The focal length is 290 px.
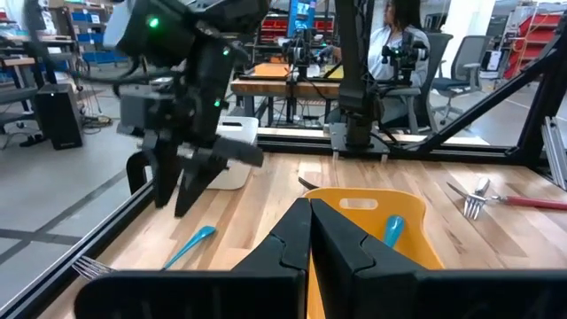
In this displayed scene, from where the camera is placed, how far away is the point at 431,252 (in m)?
0.295

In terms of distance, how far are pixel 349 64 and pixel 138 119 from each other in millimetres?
421

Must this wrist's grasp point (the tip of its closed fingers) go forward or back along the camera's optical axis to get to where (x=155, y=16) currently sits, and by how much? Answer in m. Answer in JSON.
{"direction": "forward", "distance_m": 0.155}

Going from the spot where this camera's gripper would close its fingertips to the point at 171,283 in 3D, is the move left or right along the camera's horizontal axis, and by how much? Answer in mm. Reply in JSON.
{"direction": "left", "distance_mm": 24}

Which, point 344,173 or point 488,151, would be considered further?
point 488,151

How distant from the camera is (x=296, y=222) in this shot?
0.266 ft

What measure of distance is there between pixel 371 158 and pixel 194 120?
451mm

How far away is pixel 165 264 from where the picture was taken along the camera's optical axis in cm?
34.3

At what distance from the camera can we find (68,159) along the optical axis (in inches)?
107.94

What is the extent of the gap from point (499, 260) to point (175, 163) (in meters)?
0.418

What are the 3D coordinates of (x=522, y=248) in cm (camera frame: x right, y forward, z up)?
(31.6, 37.9, -11.6)

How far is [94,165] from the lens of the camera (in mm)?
2630

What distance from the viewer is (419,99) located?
1.920 m

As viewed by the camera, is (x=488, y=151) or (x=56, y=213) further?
(x=56, y=213)

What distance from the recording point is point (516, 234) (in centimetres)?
40.6

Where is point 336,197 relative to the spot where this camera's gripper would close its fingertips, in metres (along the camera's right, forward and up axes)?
(0.053, 0.249, -0.025)

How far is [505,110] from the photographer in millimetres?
3568

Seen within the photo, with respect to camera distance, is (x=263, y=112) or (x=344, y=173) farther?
(x=263, y=112)

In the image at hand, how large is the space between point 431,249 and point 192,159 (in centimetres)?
26.7

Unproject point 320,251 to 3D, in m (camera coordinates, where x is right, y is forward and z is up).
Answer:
(0.010, 0.085, -0.027)

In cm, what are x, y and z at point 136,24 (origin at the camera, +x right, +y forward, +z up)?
(-13.3, 25.5, 12.3)

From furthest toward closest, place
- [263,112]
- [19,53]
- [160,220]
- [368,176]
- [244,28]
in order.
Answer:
[19,53], [263,112], [368,176], [160,220], [244,28]

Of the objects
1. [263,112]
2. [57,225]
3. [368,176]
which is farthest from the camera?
[263,112]

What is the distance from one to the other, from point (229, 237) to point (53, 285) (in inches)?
7.56

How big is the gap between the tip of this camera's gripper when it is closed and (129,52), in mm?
252

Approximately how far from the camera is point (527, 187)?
53.4cm
